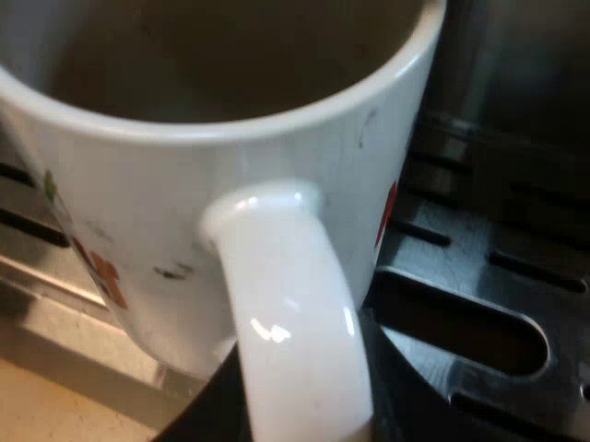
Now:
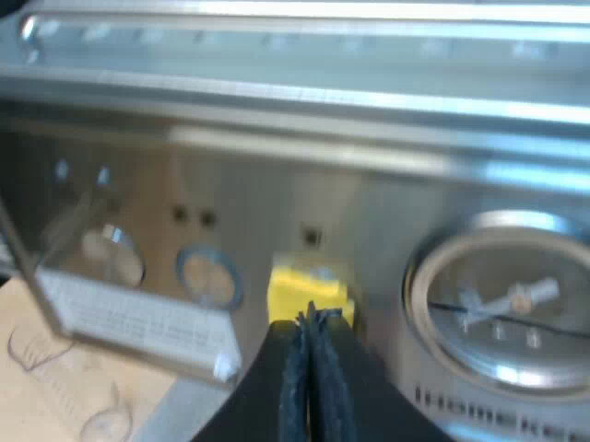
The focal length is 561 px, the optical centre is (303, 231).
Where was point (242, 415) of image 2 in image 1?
on the gripper
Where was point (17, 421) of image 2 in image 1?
out of view
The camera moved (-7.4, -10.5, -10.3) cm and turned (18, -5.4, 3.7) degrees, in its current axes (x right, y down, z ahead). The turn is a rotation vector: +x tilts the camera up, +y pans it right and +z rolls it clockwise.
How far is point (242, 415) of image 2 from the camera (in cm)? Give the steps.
Same point in image 1: it moves with the camera, so can't triangulate
Depth by eye ≈ 7.4 cm
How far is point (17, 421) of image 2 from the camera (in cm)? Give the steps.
Same point in image 1: out of view, so can't triangulate
Depth by eye ≈ 46.7 cm
